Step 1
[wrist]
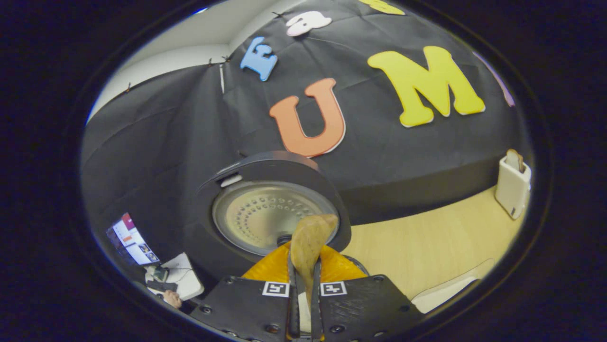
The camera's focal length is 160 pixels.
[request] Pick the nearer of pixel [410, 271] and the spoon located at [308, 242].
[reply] the spoon located at [308, 242]
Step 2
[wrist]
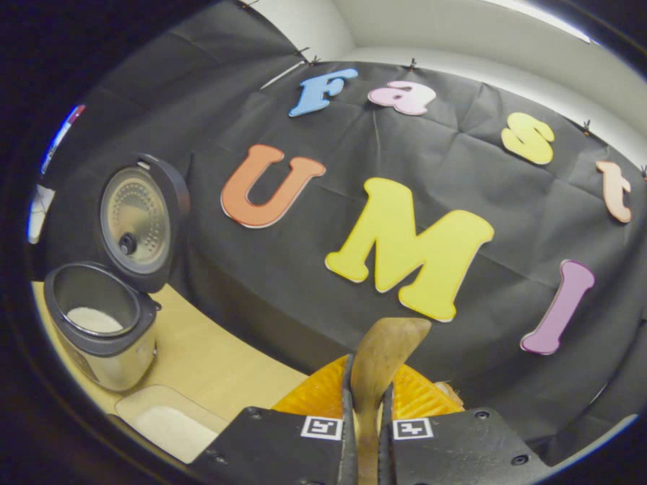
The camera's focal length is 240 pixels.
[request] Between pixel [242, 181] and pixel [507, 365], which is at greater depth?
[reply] pixel [242, 181]
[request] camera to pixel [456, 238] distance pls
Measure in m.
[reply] 0.508 m
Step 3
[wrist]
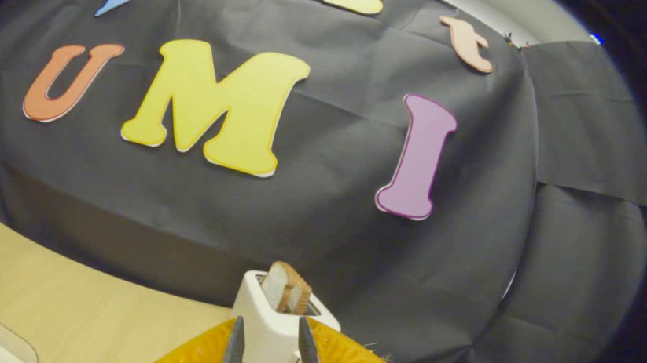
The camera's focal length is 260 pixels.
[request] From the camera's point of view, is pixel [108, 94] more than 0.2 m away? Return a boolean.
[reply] true
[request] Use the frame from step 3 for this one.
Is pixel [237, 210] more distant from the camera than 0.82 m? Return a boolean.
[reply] false
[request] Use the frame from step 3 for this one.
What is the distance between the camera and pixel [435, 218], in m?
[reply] 0.567 m
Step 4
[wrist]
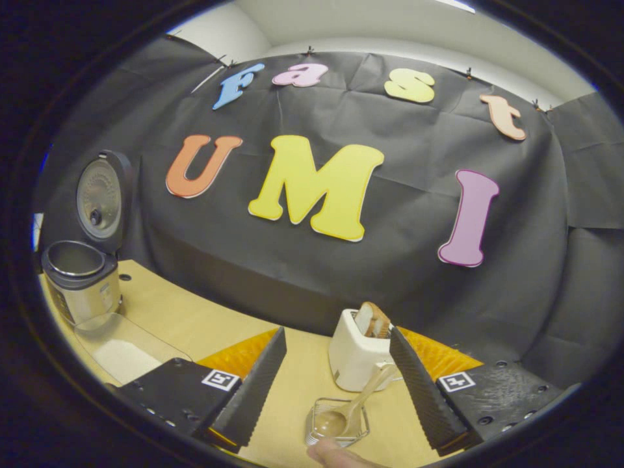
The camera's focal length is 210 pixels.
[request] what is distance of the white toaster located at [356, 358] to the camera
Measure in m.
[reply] 0.315 m
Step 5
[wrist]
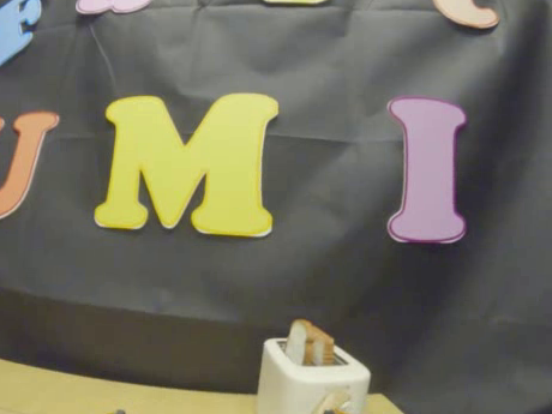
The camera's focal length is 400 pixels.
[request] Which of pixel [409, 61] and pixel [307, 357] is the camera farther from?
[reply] pixel [409, 61]
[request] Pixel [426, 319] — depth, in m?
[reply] 0.696 m
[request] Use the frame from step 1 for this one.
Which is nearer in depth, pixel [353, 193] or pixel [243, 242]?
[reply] pixel [243, 242]
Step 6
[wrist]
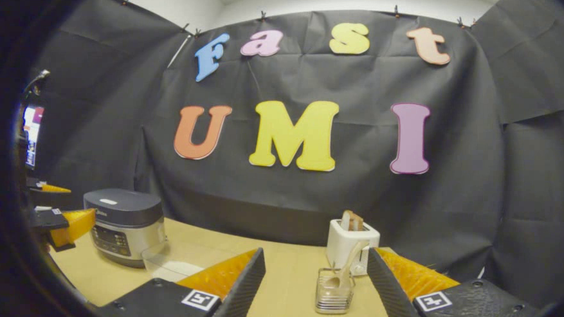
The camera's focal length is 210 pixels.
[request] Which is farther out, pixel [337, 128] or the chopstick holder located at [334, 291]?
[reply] pixel [337, 128]
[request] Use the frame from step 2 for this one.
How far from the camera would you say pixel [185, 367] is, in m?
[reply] 0.407 m
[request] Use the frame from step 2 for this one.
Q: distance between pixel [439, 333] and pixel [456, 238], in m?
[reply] 0.261 m
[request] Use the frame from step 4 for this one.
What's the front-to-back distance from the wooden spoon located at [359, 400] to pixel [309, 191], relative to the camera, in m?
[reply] 0.381 m
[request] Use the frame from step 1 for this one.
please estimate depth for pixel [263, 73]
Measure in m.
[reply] 0.595 m
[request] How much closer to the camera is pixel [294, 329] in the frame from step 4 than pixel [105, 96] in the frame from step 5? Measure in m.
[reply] 0.192 m
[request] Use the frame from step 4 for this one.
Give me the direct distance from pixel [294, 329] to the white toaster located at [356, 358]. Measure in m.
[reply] 0.348 m
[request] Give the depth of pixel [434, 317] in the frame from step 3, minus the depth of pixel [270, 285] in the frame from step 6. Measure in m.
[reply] 0.100 m
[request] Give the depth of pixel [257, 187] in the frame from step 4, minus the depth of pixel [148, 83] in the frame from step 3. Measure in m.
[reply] 0.190 m
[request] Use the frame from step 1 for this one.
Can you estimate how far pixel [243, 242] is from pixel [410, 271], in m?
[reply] 0.405 m
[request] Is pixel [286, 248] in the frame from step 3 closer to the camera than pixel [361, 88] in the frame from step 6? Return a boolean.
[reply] true
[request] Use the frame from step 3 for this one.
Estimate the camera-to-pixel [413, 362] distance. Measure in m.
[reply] 0.509 m
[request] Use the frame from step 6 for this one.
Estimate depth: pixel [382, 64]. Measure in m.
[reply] 0.786 m
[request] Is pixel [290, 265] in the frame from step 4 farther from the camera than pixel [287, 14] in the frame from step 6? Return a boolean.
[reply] false
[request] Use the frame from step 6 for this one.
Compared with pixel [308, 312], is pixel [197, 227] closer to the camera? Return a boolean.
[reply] false
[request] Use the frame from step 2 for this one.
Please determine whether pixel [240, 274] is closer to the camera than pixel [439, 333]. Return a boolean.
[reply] false
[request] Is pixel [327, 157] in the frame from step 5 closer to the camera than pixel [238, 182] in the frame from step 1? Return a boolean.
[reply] false
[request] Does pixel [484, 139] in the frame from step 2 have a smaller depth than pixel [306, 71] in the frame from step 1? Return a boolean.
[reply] false
